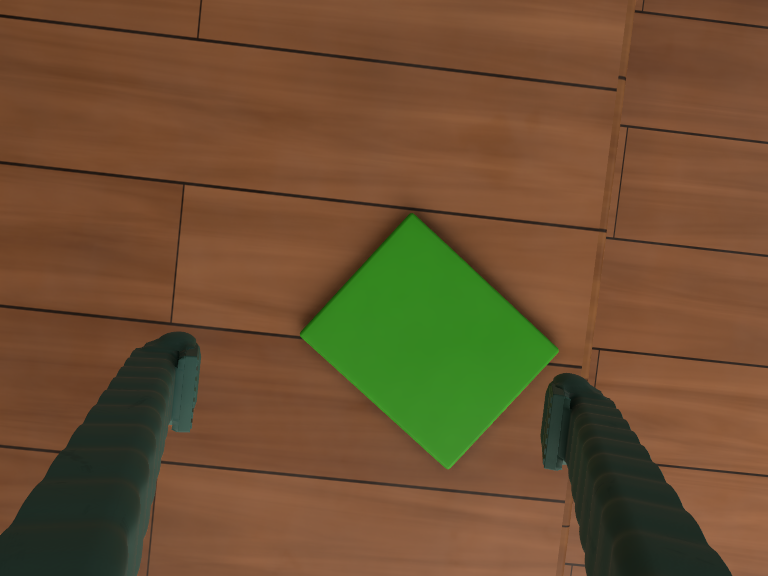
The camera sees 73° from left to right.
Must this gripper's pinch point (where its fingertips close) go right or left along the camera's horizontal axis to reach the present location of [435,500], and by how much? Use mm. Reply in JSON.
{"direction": "right", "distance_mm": 48}

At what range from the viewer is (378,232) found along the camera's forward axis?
1.344ft

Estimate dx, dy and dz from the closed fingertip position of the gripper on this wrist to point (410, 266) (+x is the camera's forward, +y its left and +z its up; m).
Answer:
(0.106, -0.027, 0.077)

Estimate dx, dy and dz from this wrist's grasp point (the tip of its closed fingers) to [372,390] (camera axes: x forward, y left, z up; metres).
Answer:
(0.110, 0.002, -0.020)

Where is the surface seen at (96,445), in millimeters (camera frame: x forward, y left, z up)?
(138, 76, -42)

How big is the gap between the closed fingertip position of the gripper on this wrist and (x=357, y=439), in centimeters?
13.4

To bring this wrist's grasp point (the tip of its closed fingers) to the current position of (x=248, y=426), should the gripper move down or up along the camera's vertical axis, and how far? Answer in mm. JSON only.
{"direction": "down", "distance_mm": 50}

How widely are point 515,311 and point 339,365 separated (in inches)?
5.64

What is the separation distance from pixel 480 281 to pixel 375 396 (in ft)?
0.397

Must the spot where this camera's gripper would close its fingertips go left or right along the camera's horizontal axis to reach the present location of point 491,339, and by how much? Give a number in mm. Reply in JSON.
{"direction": "right", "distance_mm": 90}

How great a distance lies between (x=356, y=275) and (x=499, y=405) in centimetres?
15.1

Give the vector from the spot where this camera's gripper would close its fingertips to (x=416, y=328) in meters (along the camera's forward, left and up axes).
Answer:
(0.108, -0.032, 0.029)

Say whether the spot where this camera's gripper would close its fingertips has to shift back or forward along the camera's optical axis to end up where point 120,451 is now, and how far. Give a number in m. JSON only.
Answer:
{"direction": "back", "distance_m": 0.163}

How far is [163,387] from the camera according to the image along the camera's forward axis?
0.671 ft

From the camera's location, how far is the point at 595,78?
40.8 cm

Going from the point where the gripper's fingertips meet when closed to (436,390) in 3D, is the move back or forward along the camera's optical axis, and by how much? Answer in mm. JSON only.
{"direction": "forward", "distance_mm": 111}

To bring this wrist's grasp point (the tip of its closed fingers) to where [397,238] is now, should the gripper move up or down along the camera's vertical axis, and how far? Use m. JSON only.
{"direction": "up", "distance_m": 0.098}

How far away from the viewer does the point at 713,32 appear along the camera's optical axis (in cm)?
50.8

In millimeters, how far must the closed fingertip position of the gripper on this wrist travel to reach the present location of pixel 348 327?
113

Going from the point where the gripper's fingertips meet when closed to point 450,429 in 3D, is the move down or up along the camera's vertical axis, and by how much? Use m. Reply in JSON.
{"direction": "down", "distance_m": 0.051}
